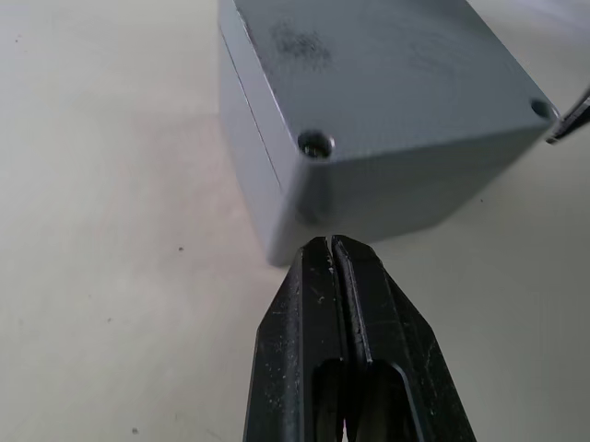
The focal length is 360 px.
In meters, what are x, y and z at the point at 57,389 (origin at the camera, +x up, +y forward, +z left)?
(-0.046, 0.097, 0.064)

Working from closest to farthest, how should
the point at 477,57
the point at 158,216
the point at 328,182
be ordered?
the point at 328,182 → the point at 477,57 → the point at 158,216

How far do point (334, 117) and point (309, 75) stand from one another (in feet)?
0.045

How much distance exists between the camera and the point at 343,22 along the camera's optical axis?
10.0 centimetres

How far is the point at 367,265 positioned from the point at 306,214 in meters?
0.024

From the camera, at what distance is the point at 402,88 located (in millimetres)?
92

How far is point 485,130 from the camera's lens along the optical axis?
9.1 centimetres

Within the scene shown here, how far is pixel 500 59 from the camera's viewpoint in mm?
106

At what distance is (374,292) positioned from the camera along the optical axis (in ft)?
0.224

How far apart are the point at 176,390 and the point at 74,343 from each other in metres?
0.032

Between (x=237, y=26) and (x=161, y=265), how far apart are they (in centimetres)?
7.4

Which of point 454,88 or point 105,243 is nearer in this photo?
point 454,88

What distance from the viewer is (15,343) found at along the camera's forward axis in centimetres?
10.0

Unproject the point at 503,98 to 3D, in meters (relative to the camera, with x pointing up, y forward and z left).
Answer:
(0.033, 0.098, -0.056)

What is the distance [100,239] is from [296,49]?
0.084m

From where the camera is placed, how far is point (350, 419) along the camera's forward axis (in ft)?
0.203

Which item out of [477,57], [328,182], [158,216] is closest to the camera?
[328,182]

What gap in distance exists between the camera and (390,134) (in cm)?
8.3

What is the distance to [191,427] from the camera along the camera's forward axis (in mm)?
98

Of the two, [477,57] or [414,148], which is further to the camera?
[477,57]

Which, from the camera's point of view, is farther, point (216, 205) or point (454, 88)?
point (216, 205)

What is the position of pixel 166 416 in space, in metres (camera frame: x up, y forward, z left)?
(-0.053, 0.098, 0.035)
